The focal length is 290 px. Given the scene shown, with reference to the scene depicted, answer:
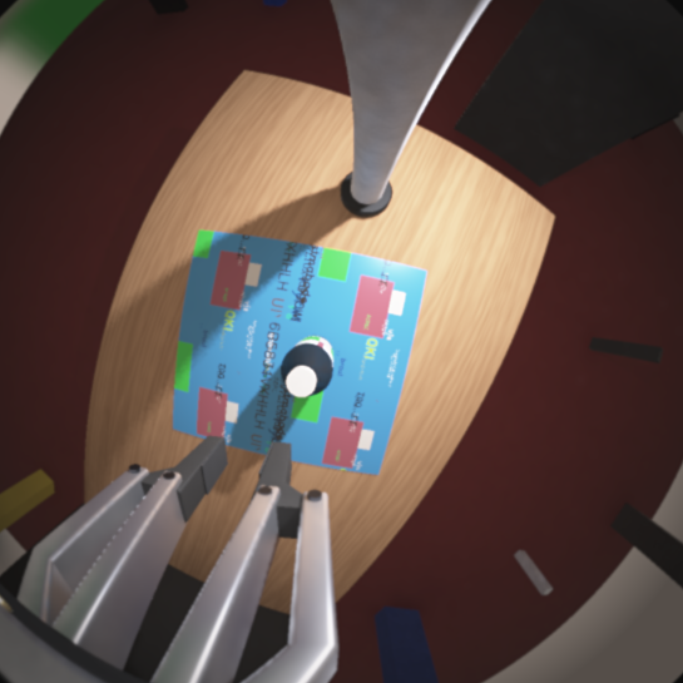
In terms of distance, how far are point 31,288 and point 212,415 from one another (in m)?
2.17

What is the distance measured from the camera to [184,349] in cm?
49.3

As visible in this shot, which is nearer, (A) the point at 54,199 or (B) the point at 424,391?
(B) the point at 424,391

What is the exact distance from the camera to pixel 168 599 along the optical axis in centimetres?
44.2

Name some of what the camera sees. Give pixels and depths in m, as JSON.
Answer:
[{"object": "bottle", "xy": [312, 360], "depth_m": 0.330}]

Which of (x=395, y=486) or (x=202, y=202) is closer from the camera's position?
(x=202, y=202)

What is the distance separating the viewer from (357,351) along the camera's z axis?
500 mm

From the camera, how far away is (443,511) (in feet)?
4.73

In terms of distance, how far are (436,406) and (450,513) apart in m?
1.36

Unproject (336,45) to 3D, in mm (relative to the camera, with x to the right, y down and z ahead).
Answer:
(-32, -1808, 1150)

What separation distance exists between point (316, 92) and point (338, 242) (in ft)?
1.14

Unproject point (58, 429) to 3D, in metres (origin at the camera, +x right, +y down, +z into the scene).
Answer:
(-2.032, 0.621, 1.344)

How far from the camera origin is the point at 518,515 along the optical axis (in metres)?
1.47

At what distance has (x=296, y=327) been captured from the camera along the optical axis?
1.621 feet

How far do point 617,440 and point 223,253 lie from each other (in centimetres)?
267.0

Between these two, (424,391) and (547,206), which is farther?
(547,206)

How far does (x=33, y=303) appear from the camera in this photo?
1.25 meters

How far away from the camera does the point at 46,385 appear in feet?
4.30
